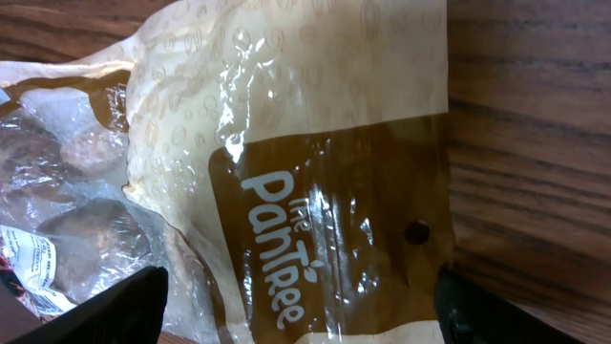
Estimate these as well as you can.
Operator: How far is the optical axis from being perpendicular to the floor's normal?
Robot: 61°
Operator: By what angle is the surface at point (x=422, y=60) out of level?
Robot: 33°
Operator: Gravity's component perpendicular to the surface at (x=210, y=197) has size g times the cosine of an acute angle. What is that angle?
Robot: 5°
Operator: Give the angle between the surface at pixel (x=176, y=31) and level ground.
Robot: 31°
